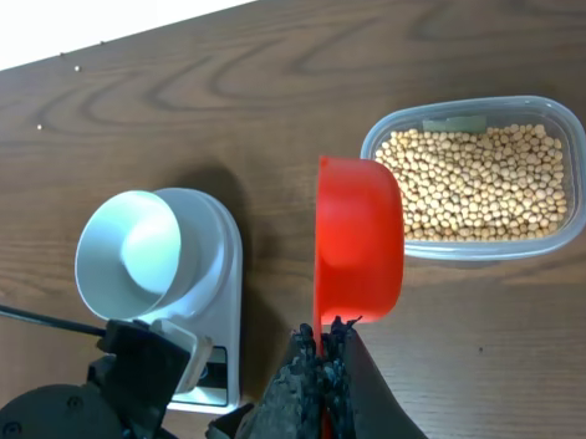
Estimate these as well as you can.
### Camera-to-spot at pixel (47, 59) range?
61.6cm

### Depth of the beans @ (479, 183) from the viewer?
30.3cm

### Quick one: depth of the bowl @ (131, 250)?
42.4cm

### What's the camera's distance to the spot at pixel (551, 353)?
30.6cm

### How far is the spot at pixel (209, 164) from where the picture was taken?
46.4cm

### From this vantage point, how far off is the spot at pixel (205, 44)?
50.7cm

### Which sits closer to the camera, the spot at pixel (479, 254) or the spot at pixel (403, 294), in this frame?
the spot at pixel (479, 254)

